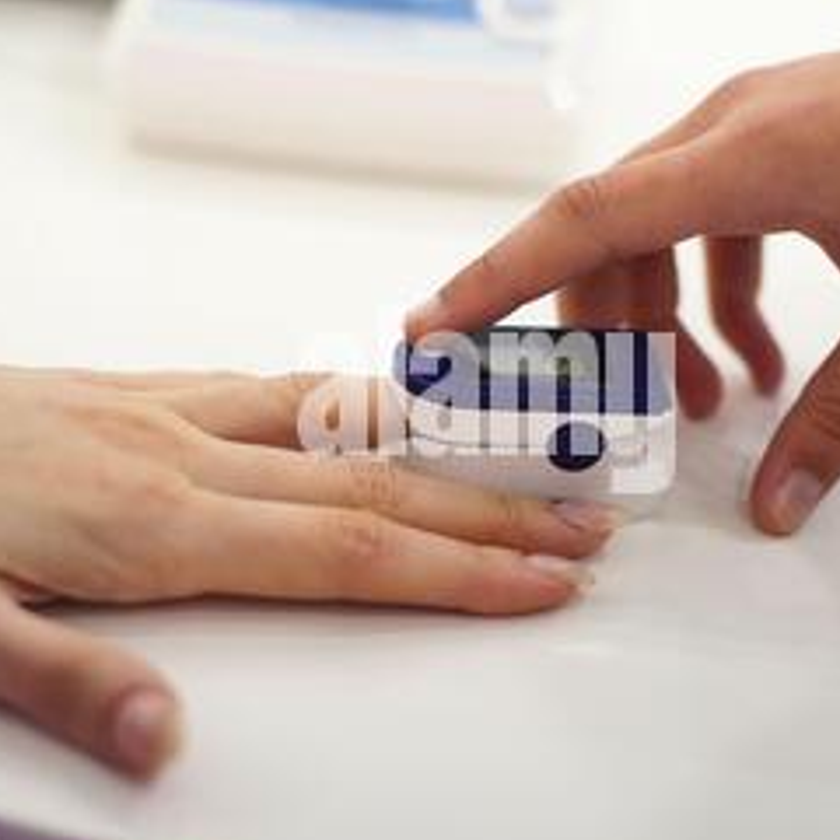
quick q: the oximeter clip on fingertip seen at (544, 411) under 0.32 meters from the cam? no
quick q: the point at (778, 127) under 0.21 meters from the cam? no
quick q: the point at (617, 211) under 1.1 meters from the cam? yes
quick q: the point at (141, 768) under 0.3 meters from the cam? no
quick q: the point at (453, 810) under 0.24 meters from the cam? no
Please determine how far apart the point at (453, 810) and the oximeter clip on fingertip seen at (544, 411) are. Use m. 0.086
